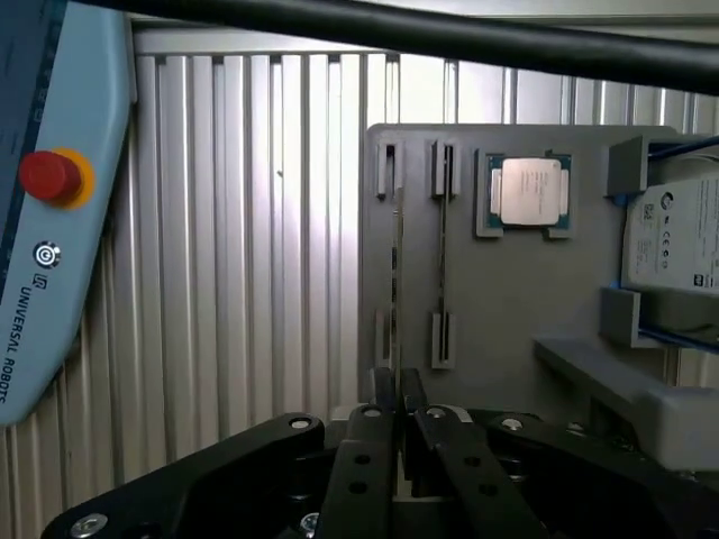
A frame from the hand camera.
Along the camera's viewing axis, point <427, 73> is 0.297m out.
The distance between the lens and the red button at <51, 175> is 0.255m.
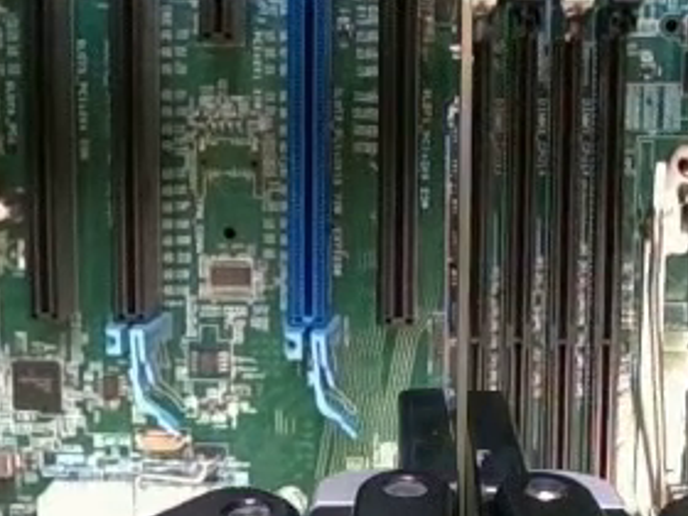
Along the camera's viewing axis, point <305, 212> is 0.222m out.
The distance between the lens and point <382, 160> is 0.219m.
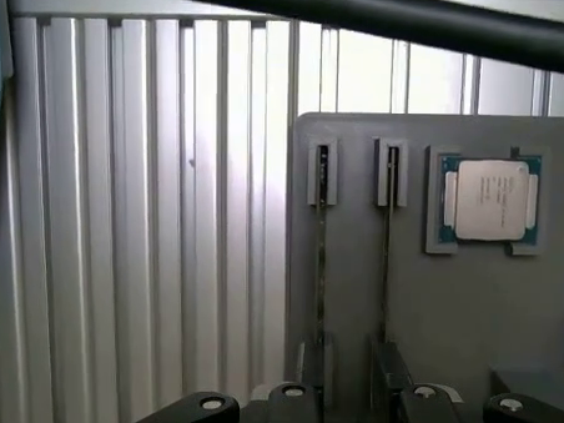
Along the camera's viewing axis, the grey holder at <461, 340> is 0.272m out.
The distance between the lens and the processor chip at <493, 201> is 0.253m.
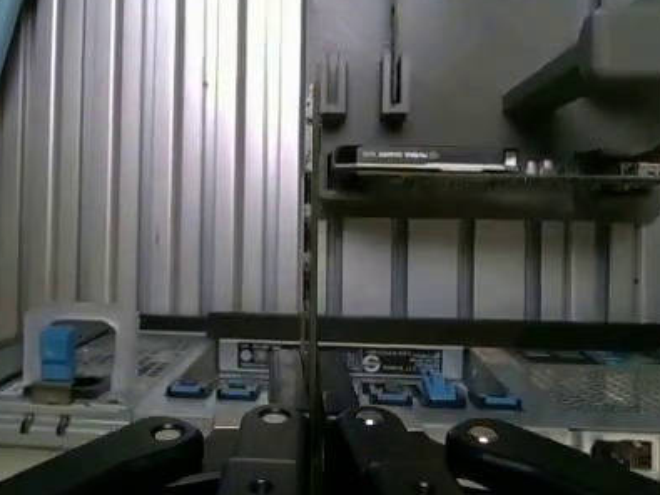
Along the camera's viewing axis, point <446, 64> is 0.398m out.
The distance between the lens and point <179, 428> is 0.112m.
